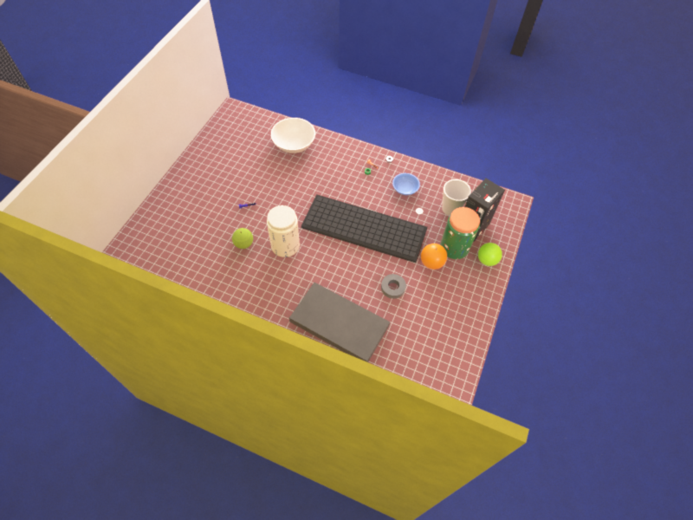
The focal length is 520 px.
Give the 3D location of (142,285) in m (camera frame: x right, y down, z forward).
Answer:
(-0.335, 0.042, 0.850)

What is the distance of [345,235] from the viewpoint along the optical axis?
152.6 centimetres

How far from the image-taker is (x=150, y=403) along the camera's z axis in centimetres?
202.3

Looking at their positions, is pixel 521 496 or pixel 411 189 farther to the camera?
pixel 521 496

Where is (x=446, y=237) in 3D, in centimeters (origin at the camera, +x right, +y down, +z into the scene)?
(28.1, -6.5, 145.5)

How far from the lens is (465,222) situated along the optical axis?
1.40m

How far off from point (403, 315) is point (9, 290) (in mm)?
1863

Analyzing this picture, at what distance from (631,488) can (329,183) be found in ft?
5.21

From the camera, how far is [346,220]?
155.8 centimetres

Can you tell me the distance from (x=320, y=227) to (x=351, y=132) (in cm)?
144.4

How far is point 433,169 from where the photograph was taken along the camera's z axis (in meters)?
1.69

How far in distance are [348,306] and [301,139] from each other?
0.65 meters

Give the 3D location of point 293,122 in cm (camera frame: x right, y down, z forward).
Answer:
(-17.9, -46.1, 173.7)

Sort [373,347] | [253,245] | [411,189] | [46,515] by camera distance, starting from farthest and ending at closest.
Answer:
[46,515]
[411,189]
[253,245]
[373,347]

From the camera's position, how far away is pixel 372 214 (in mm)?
1569

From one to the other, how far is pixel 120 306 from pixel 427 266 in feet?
2.66

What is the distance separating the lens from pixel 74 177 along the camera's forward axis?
4.228 feet

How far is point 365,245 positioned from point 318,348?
0.76 m

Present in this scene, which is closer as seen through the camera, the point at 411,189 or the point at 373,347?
the point at 373,347

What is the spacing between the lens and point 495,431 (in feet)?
2.40

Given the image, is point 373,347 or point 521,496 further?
point 521,496

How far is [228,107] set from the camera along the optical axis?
1.82 metres

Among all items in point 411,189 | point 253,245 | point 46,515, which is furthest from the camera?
point 46,515
